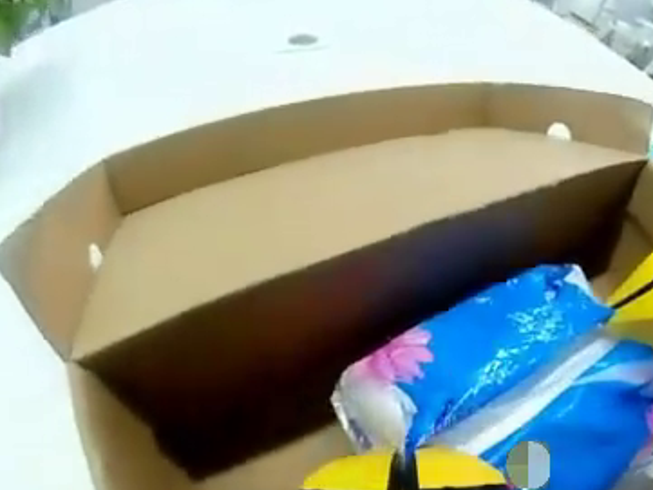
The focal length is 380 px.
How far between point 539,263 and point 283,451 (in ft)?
0.54

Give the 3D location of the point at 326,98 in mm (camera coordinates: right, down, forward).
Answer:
(-3, -100, 248)

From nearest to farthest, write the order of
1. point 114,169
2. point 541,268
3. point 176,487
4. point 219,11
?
point 176,487 → point 541,268 → point 114,169 → point 219,11

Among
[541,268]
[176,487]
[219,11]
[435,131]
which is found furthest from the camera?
[219,11]

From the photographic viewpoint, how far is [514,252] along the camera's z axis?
163 millimetres

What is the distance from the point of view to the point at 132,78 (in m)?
0.38

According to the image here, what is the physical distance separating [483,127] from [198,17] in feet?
1.60

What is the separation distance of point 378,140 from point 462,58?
244 mm

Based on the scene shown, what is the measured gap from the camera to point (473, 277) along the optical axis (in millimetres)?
161

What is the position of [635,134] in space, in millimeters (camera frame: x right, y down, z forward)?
(187, -76, 174)

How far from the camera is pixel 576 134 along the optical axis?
0.22m

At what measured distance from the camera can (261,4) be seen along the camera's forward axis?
1.755 feet

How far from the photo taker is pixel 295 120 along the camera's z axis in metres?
0.25

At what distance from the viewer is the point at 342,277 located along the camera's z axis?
0.12 m

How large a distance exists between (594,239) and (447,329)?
0.488 ft

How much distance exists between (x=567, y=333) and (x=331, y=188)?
0.12 meters

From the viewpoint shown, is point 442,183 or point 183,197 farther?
point 183,197

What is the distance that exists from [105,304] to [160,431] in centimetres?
5.2

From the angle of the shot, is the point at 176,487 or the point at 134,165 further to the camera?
the point at 134,165

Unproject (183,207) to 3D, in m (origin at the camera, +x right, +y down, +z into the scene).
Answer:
(-0.080, -0.022, 0.202)

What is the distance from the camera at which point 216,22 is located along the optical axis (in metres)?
0.48

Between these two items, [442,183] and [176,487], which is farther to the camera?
[442,183]

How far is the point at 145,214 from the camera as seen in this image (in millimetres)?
210
